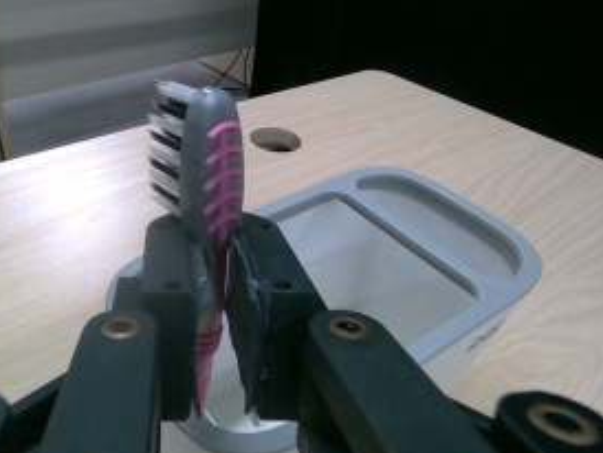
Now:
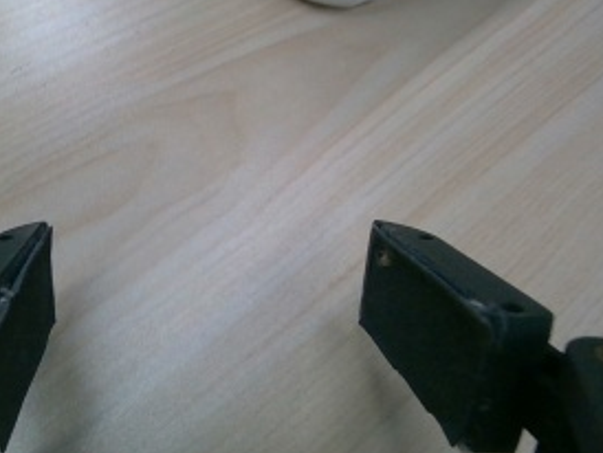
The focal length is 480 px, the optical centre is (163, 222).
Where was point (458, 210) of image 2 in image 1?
out of view
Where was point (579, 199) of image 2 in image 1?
out of view
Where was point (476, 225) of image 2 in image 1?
out of view
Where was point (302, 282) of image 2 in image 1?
out of view
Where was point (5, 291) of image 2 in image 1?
on the gripper
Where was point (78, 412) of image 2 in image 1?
out of view
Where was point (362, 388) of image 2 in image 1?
out of view
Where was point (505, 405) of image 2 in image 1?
on the gripper
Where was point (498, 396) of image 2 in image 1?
on the gripper
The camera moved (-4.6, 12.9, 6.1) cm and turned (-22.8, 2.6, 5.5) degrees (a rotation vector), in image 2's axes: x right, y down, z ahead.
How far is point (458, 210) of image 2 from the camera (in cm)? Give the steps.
In image 1: out of view, so can't triangulate
Depth ≈ 13.1 cm
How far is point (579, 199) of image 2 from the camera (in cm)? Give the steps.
In image 1: out of view, so can't triangulate
Depth ≈ 13.3 cm
